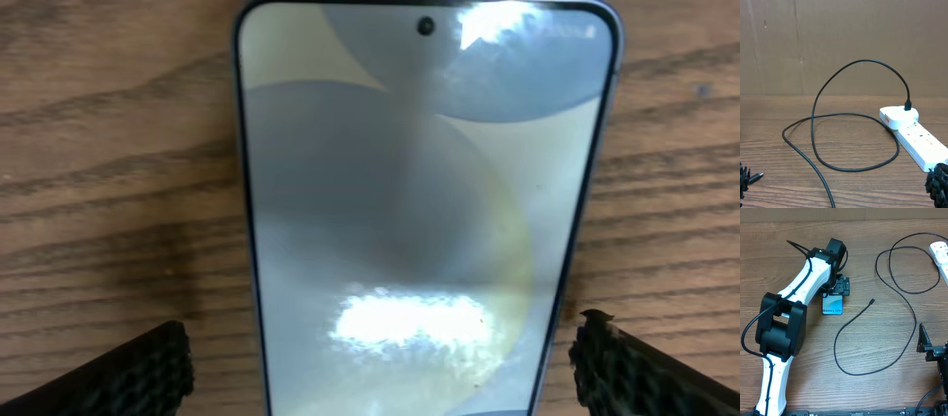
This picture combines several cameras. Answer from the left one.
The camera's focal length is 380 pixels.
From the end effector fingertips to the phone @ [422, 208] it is 3.7 centimetres.
